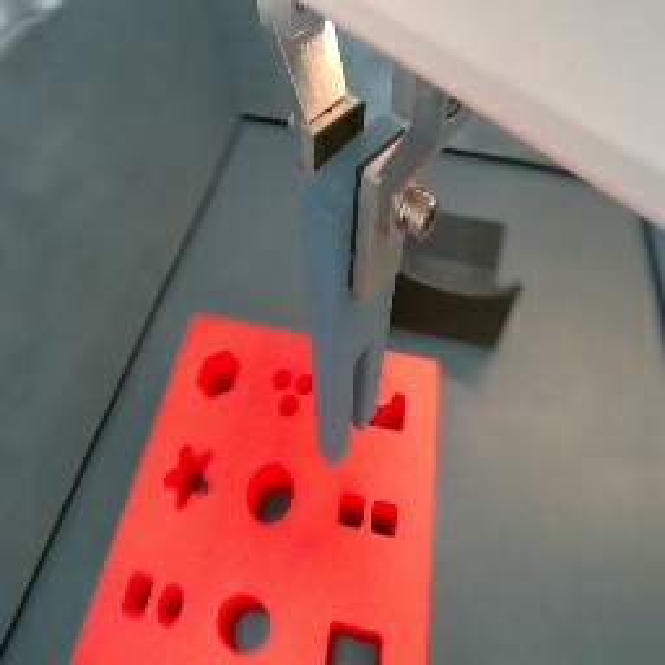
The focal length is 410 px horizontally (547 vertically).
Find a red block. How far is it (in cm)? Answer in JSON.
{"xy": [201, 541], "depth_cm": 29.6}
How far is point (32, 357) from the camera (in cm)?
33.9
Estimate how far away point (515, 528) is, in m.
0.34
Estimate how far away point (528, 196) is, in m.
0.51
